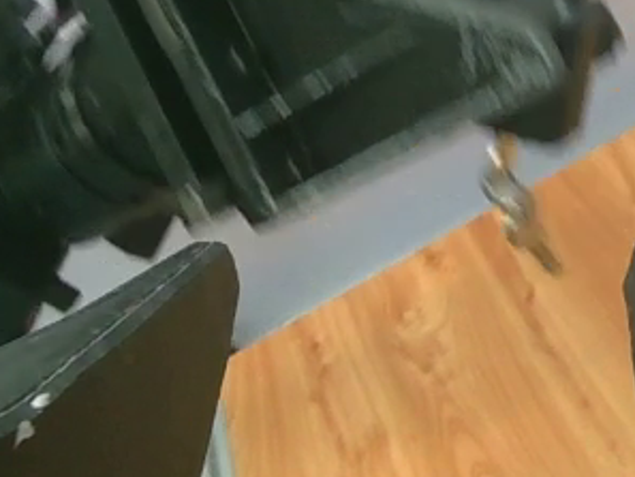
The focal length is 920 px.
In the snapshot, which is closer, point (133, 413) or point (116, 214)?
point (133, 413)

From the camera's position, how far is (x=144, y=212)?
30.2cm

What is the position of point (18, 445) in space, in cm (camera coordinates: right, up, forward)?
(-2.5, -1.8, 8.6)

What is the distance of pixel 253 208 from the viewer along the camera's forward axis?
22.8 cm

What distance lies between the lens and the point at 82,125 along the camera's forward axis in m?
0.277

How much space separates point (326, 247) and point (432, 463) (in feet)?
0.835

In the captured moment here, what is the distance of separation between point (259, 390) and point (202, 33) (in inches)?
22.50

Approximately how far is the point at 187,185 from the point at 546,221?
0.552 m

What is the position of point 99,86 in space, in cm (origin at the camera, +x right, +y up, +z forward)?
(-6.0, 4.3, 26.5)

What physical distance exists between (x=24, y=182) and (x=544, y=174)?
1.842 feet

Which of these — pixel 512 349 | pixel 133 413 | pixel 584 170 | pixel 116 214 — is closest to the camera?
pixel 133 413

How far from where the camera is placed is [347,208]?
2.669 feet

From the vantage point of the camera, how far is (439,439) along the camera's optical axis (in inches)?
25.43

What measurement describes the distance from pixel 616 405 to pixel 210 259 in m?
0.511

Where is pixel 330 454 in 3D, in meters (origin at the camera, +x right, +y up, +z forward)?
(0.013, -0.155, 0.687)

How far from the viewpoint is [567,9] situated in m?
0.189

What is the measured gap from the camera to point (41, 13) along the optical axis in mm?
299

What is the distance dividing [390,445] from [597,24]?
510 millimetres

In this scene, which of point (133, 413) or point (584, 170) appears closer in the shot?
point (133, 413)

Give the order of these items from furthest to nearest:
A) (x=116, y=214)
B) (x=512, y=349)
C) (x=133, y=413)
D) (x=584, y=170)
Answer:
(x=584, y=170) → (x=512, y=349) → (x=116, y=214) → (x=133, y=413)

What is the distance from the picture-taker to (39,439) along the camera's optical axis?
0.089 m

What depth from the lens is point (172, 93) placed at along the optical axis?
9.12 inches
